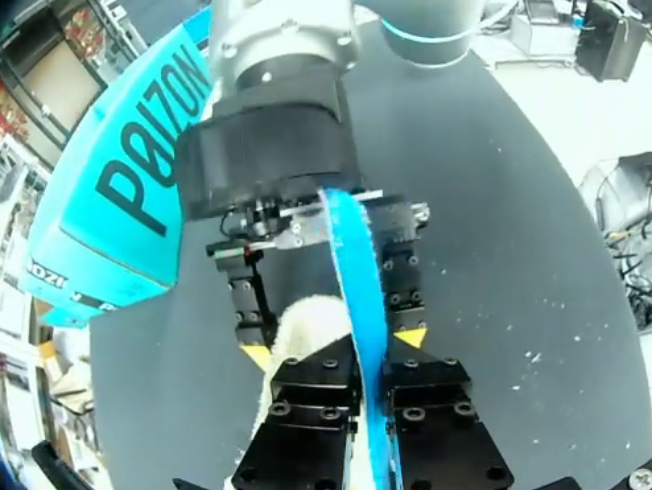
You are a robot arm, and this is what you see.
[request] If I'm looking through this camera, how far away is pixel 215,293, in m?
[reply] about 0.242m
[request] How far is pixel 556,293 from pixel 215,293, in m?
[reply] about 0.283m
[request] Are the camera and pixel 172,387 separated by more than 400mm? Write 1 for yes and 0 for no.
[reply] 0
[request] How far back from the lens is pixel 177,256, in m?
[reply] about 0.286m
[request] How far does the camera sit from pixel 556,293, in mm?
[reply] about 150mm
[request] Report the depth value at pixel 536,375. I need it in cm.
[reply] about 13.5cm
